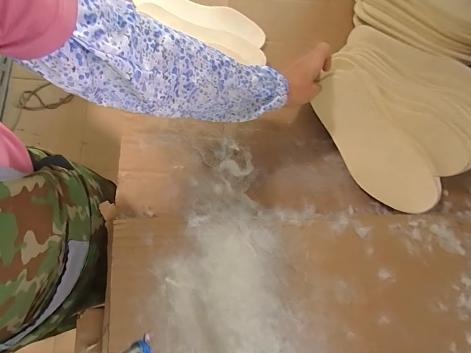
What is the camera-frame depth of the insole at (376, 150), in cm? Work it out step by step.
Edges: (323, 75), (434, 206)
Physical size parallel to the image plane ~ 29.2 cm
Size in the image = sqrt((434 - 323)**2 + (206 - 75)**2) = 172 px
Focal length ~ 290 px
Distance = focal length * physical size / size in the image = 290 * 29.2 / 172 = 49.2 cm
